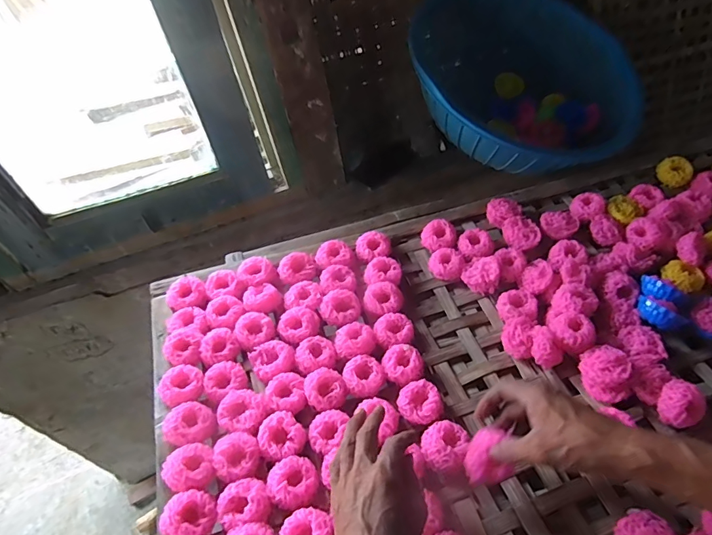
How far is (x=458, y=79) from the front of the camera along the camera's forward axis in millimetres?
967

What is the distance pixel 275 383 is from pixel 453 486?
0.786 feet

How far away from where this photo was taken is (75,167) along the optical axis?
1.371 meters

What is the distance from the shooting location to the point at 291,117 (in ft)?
2.794

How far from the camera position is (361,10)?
2.768ft

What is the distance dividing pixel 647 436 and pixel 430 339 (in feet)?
0.966

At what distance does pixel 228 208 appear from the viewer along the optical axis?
2.982 feet

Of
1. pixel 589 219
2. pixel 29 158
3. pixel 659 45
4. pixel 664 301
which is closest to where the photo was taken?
pixel 664 301

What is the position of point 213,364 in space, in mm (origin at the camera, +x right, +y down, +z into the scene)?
(-181, 126, 583)

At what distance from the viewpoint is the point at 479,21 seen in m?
0.912

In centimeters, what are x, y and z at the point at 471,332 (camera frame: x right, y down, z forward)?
(15.9, 8.9, 59.8)

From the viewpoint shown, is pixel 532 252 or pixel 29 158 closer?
pixel 532 252

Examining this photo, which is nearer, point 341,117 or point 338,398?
point 338,398

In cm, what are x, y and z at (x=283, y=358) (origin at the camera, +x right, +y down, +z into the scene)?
(-9.1, 11.7, 57.5)

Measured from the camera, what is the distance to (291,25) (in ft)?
2.406

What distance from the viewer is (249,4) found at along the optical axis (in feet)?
2.300

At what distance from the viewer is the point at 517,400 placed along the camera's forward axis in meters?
0.422

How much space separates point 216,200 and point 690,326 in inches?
31.61

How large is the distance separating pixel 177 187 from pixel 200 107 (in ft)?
0.532

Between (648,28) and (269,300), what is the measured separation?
3.207 ft

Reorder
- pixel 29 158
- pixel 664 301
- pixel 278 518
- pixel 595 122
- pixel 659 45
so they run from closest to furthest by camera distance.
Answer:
pixel 278 518, pixel 664 301, pixel 595 122, pixel 659 45, pixel 29 158

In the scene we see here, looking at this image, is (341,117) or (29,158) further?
(29,158)

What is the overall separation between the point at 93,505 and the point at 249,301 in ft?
3.887
